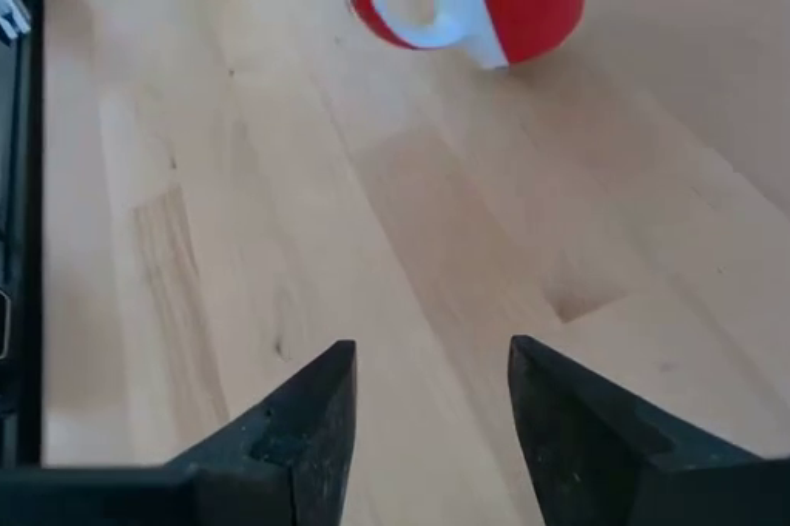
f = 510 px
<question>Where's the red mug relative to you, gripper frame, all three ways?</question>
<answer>Looks like 3.9 centimeters right, 8.0 centimeters up and 14.2 centimeters forward.</answer>
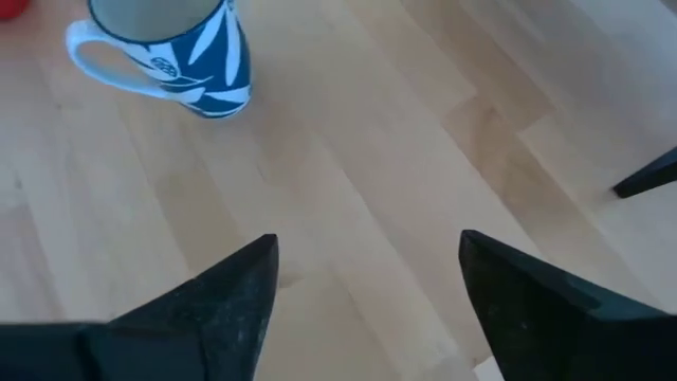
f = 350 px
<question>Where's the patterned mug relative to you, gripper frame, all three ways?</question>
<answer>Looks like 10.1 centimeters left, 5.6 centimeters up and 13.4 centimeters forward.</answer>
